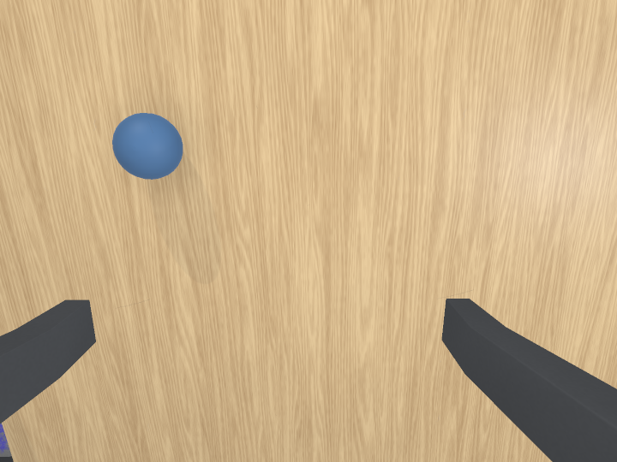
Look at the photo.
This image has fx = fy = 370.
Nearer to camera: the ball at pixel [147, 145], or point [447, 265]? the ball at pixel [147, 145]
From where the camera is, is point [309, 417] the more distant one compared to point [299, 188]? yes
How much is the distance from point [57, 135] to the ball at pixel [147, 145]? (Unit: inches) about 4.7 inches
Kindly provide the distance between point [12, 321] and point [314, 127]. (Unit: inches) about 15.1 inches
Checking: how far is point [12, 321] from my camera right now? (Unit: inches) about 15.7 inches
